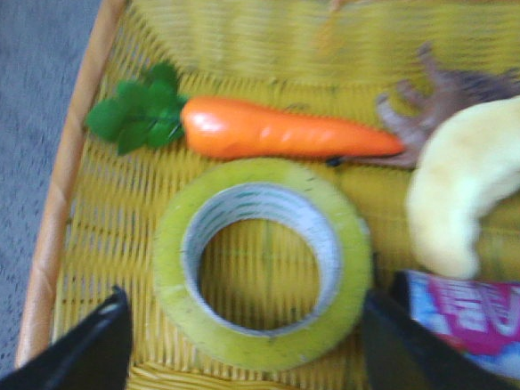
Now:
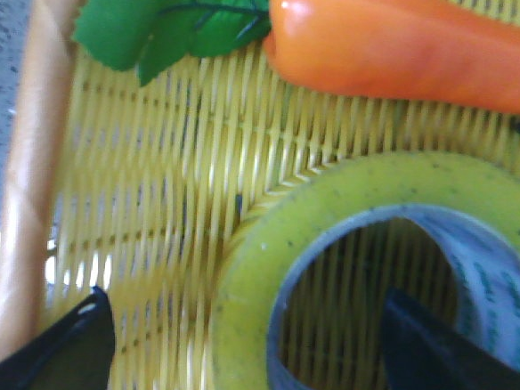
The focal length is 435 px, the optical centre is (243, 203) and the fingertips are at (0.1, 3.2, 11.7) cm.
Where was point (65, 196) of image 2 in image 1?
[78, 197]
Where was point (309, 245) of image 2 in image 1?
[202, 205]
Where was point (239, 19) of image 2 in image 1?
[168, 126]
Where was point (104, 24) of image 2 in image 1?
[100, 120]
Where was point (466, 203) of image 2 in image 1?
[277, 178]
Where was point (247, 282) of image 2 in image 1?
[170, 224]
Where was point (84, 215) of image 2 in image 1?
[86, 211]
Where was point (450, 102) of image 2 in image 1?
[280, 152]
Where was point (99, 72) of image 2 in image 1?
[96, 145]
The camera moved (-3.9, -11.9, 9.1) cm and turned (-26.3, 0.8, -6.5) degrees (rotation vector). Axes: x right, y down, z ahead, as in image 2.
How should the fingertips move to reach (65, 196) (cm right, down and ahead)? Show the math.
Same point in image 1: (78, 197)
Lens distortion: small
Corrected for the turn = (78, 197) rotated by (26.3, -0.8, 6.5) degrees = (63, -43)
Disparity in y = -43 - 196 = -239 px
Pixels from centre = -43 - 203 = -246 px
Depth = (focal length · move down - pixels from centre · move ahead) / disparity = (435 · (-11.9) - (-246) · 9.1) / (-239) = (-5176.5 - (-2238.6)) / (-239) = -2937.9 / (-239) = 12.3 cm
Right of the camera = (x - centre x) · depth / focal length = (65 - 243) · 12.3 / 435 = -5.0 cm
Down from the camera = (y - centre y) · depth / focal length = (196 - 203) · 12.3 / 435 = -0.2 cm
Offset = (right, down, depth) - fingertips = (-5.0, -0.2, 12.3) - (0.1, 3.2, 11.7) = (-5.1, -3.4, 0.6) cm
Between the fingers? no
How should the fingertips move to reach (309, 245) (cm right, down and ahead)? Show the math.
Same point in image 1: (202, 205)
Lens distortion: small
Corrected for the turn = (202, 205) rotated by (26.3, -0.8, 6.5) degrees = (203, -15)
Disparity in y = -15 - 245 = -260 px
Pixels from centre = -15 - 203 = -218 px
Depth = (focal length · move down - pixels from centre · move ahead) / disparity = (435 · (-11.9) - (-218) · 9.1) / (-260) = (-5176.5 - (-1983.8)) / (-260) = -3192.7 / (-260) = 12.3 cm
Right of the camera = (x - centre x) · depth / focal length = (309 - 243) · 12.3 / 435 = 1.9 cm
Down from the camera = (y - centre y) · depth / focal length = (245 - 203) · 12.3 / 435 = 1.2 cm
Offset = (right, down, depth) - fingertips = (1.9, 1.2, 12.3) - (0.1, 3.2, 11.7) = (1.8, -2.0, 0.6) cm
Between the fingers? maybe
